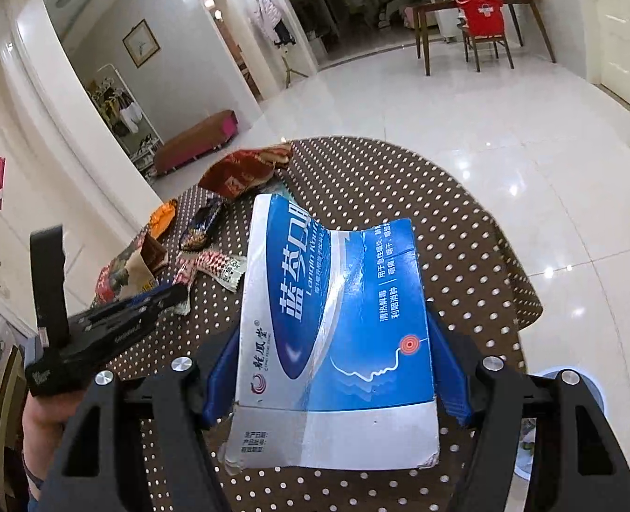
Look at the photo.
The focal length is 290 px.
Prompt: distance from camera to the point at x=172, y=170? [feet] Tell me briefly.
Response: The depth is 11.3 ft.

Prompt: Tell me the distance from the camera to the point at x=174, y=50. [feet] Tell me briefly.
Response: The point at x=174, y=50 sits about 8.2 ft away.

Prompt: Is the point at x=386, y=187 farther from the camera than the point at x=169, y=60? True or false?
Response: false

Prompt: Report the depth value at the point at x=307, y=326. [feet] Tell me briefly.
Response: Roughly 0.4 ft.

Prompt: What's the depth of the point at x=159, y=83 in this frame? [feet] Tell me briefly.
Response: About 9.2 ft.

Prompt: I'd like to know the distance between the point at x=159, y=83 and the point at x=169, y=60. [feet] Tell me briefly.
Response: Just about 1.1 ft.

